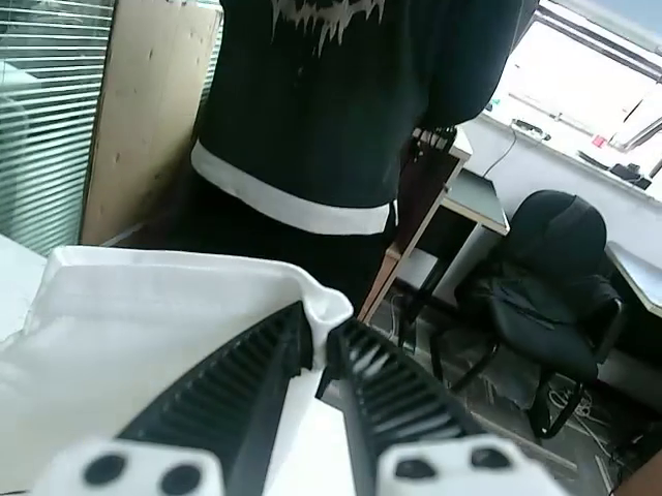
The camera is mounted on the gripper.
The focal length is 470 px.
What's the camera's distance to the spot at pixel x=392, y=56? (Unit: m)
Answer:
About 0.53 meters.
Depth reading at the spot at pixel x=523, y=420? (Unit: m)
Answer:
The depth is 1.90 meters.
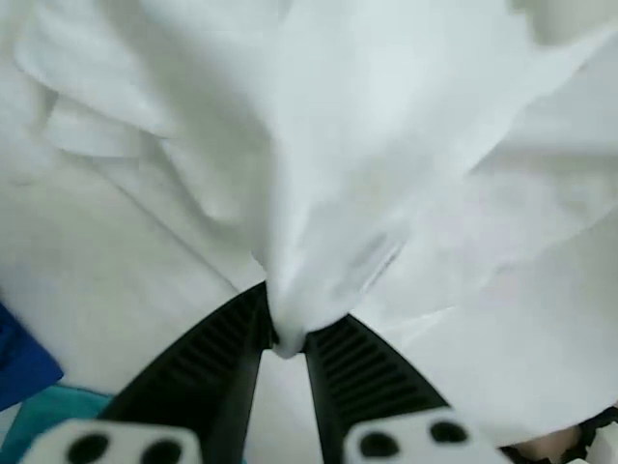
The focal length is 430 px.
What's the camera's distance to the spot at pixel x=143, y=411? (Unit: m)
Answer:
About 0.08 meters.
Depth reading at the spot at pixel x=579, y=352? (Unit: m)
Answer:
The depth is 0.20 meters.
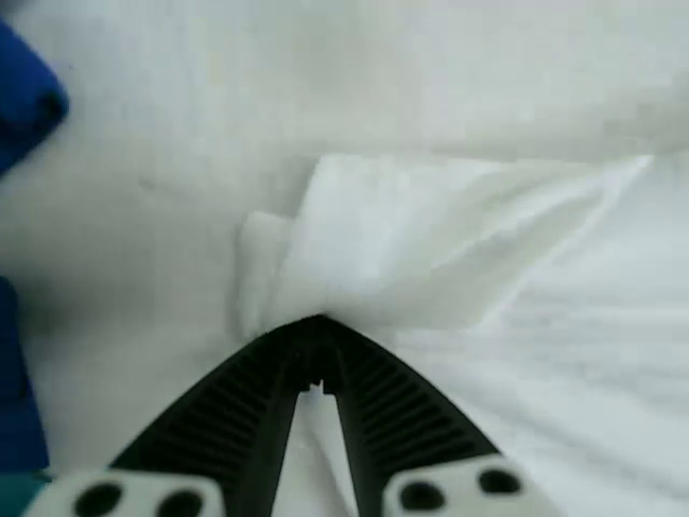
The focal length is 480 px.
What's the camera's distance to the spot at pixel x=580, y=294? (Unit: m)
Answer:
About 0.12 meters.
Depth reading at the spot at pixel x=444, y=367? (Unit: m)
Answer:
The depth is 0.13 meters.
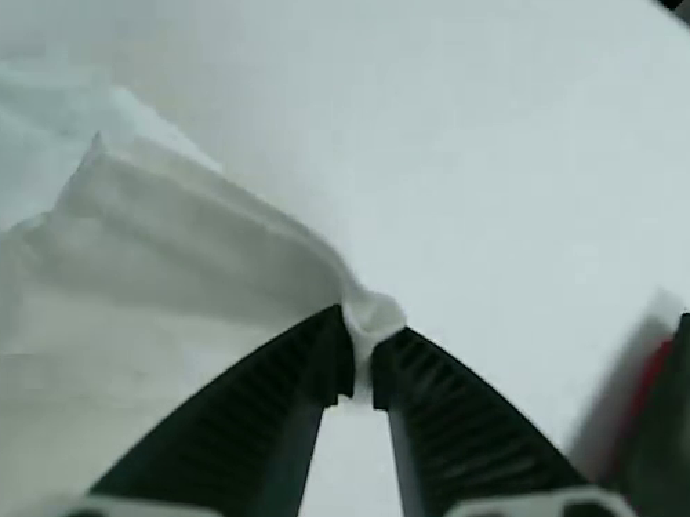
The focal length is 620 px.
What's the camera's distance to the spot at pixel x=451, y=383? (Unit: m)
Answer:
About 0.11 meters.
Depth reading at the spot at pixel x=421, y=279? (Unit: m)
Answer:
The depth is 0.32 meters.
